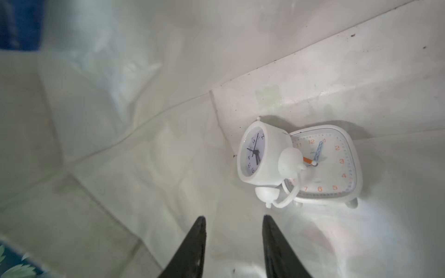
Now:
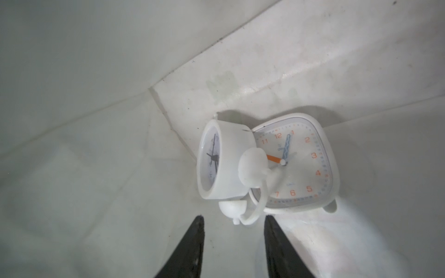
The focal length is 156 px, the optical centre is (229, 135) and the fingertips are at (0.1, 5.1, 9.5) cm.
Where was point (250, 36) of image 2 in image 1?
[298, 61]
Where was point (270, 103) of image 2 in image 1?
[306, 114]
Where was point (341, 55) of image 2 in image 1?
[374, 83]
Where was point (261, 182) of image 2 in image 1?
[297, 175]
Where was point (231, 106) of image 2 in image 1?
[272, 112]
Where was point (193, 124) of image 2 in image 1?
[237, 123]
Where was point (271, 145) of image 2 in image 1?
[304, 148]
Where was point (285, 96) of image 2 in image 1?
[321, 110]
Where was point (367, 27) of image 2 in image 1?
[399, 64]
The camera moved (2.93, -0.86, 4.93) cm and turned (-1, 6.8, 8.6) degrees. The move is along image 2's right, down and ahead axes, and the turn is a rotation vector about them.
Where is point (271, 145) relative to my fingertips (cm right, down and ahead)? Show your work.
Match in image 1: (304, 148)
Lens distortion: small
Corrected for the turn = (304, 148) rotated by (1, -6.8, -8.6) degrees = (283, 135)
Parallax in x = 283 - 271 = 12 px
Pixels from centre = 283 - 229 = 54 px
Depth = (focal length × move right - pixels from centre × move ahead) / parallax = (156 × 2.93 - 54 × 4.93) / 12 = (457.08 - 266.22) / 12 = 190.86 / 12 = 15.9 cm
Right of the camera = (x - centre x) × depth / focal length = (271 - 229) × 15.9 / 156 = 4.3 cm
Down from the camera = (y - centre y) × depth / focal length = (145 - 135) × 15.9 / 156 = 1.0 cm
From the fingertips = (right, down, depth) - fingertips = (4.3, 1.0, 15.9) - (0.1, 5.1, 9.5) = (4.2, -4.1, 6.4) cm
Would closing now pinch that exact spot? no
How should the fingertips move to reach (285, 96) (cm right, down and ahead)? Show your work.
Match in image 1: (321, 110)
Lens distortion: small
Corrected for the turn = (321, 110) rotated by (1, -6.8, -8.6) degrees = (293, 97)
Parallax in x = 293 - 285 = 8 px, too small to triangulate
Depth ≈ 15.0 cm
Right of the camera ≈ 5.4 cm
Down from the camera ≈ -3.5 cm
From the fingertips = (right, down, depth) - fingertips = (5.4, -3.5, 15.0) - (0.1, 5.1, 9.5) = (5.3, -8.6, 5.5) cm
Would closing now pinch that exact spot? no
